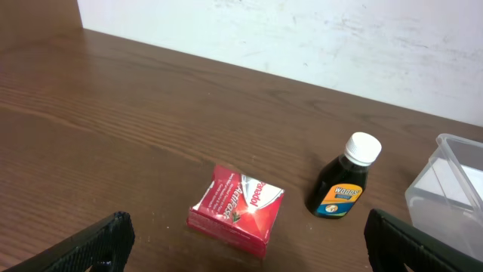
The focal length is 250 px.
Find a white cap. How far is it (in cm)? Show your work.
Pixel: (363, 146)
Edge pixels: (349, 141), (376, 157)
Span in the image = √((376 - 349)² + (157 - 141)²) = 31 px
Actual span ≈ 3.0 cm
Depth = focal length · actual span / span in the image = 250 · 3.0 / 31 = 24.2 cm
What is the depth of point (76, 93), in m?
0.419
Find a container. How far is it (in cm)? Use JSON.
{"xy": [445, 191], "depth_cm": 26.9}
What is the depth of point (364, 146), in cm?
23.4
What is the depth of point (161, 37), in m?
0.621
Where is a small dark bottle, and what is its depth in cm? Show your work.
Pixel: (337, 191)
Edge pixels: (327, 164), (364, 189)
Span in the image = √((364 - 327)² + (189 - 164)²) = 45 px
Actual span ≈ 4.6 cm
Depth = focal length · actual span / span in the image = 250 · 4.6 / 45 = 25.6 cm
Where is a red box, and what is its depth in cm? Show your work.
Pixel: (234, 214)
Edge pixels: (202, 197), (273, 224)
Span in the image = √((273 - 202)² + (224 - 197)²) = 76 px
Actual span ≈ 7.6 cm
Depth = focal length · actual span / span in the image = 250 · 7.6 / 76 = 25.0 cm
